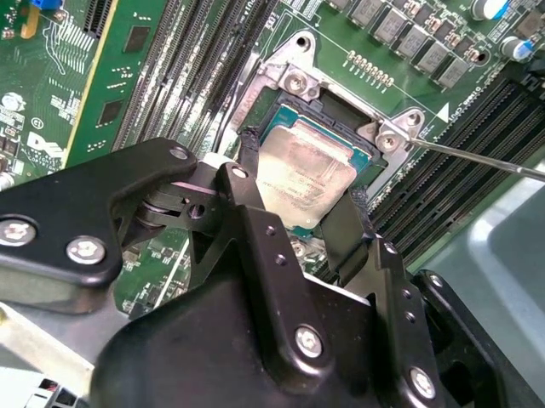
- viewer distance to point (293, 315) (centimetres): 6
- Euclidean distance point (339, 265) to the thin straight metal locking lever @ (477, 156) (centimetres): 6
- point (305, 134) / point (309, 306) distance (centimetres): 9
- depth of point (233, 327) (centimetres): 6
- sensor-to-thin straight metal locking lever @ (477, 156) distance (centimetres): 11
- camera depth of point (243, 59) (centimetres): 13
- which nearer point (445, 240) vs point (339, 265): point (339, 265)
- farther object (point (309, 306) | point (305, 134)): point (305, 134)
